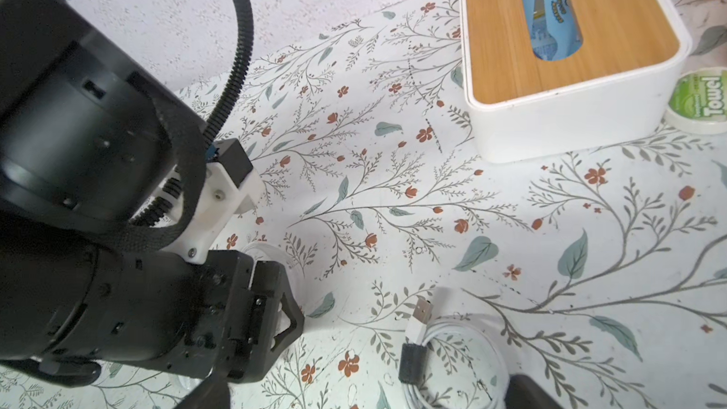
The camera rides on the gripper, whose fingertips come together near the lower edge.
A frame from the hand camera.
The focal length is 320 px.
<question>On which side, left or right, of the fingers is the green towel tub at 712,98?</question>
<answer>right</answer>
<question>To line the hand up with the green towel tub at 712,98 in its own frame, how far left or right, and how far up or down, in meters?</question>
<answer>right: 0.222; up: 0.057</answer>
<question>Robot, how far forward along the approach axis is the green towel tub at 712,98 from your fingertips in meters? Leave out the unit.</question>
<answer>0.156</answer>
